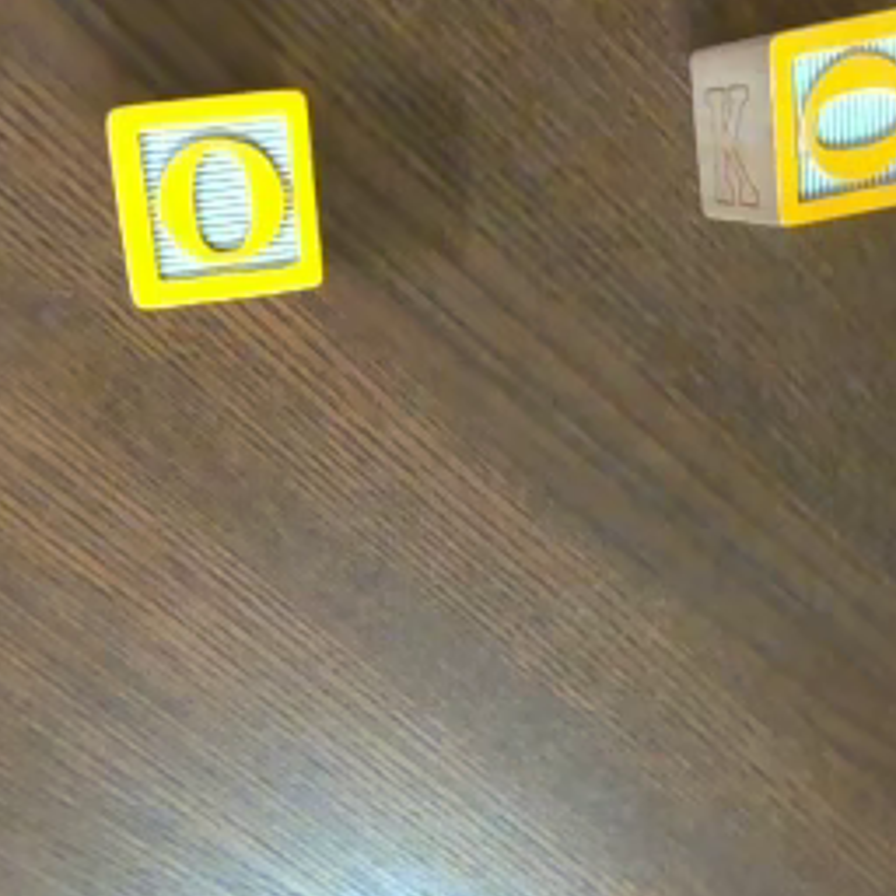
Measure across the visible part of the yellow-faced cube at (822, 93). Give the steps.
True span ≈ 3.0 cm
Edges: (810, 28), (846, 214)
Apparent span = √((846 - 810)² + (214 - 28)²) = 189 px
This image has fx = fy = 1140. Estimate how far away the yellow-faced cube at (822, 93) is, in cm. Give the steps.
Depth = focal length · true span / apparent span = 1140 · 3.0 / 189 = 18.1 cm
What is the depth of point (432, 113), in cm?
20.5
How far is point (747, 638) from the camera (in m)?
0.246
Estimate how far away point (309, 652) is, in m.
0.235
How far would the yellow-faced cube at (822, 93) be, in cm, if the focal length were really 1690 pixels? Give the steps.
Depth = focal length · true span / apparent span = 1690 · 3.0 / 189 = 26.8 cm
